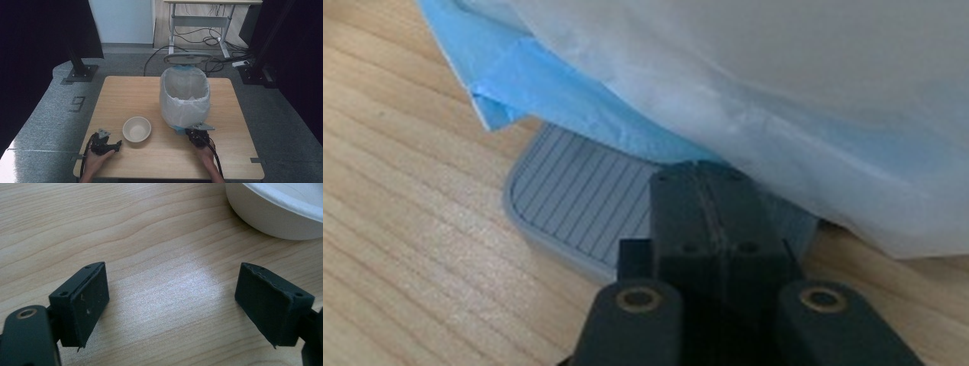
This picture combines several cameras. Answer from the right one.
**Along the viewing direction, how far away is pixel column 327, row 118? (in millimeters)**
165 mm.

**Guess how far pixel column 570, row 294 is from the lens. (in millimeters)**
125 mm.

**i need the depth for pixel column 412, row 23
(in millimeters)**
189 mm.

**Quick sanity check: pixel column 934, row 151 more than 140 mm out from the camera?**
No.

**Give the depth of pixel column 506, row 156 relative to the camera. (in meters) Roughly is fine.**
0.15 m.

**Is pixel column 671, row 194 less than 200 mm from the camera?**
Yes.

